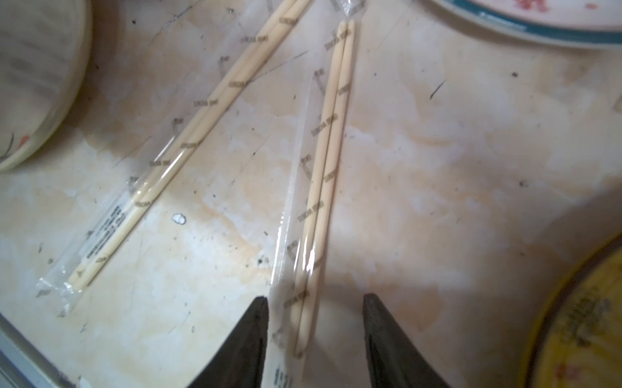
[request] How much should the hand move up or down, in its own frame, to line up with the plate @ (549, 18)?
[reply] Move the gripper 10.6 cm up.
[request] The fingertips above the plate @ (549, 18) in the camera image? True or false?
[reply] False.
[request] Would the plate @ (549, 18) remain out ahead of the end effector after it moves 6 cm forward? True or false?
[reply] false
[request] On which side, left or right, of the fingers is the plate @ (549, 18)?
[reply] I'd say right.
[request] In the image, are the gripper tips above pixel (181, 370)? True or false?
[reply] True.
